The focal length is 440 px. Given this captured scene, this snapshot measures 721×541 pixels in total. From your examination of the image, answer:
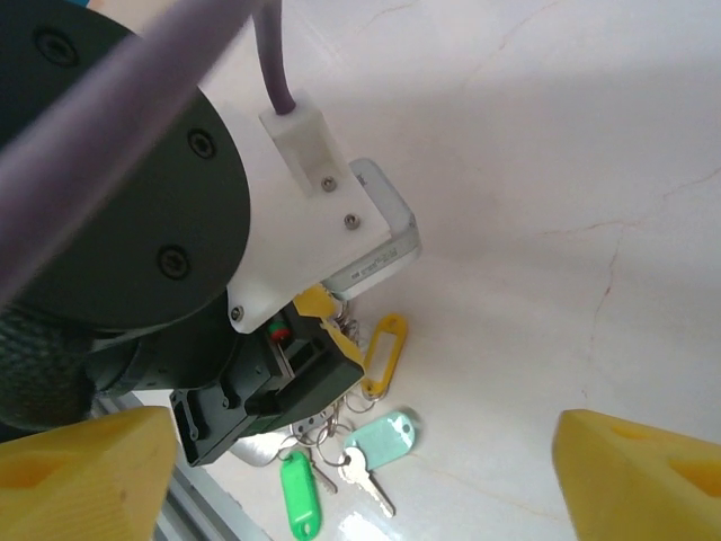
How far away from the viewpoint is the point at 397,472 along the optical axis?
0.23 metres

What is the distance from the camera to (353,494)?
0.24m

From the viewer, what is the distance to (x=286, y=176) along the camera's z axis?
159 millimetres

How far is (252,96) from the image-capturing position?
1.625ft

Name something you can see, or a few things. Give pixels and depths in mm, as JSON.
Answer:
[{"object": "silver key", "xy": [366, 479], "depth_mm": 234}, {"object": "green tag", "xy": [299, 496], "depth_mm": 252}]

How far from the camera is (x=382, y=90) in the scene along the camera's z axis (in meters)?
0.36

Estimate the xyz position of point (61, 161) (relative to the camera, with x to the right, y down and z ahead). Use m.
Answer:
(-0.033, -0.012, 0.048)

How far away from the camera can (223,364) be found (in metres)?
0.17

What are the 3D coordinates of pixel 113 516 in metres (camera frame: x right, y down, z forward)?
(-0.040, 0.040, 0.072)

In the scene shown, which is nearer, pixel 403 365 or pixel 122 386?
pixel 122 386

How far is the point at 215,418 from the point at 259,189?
0.09 meters

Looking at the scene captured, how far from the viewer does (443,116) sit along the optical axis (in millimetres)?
305

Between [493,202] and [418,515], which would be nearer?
[418,515]

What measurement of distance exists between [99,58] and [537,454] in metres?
0.21

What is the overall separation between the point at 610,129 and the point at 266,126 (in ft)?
0.60

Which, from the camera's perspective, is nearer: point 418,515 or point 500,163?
point 418,515

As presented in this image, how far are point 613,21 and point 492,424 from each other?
23.5cm

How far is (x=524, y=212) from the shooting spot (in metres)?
0.24
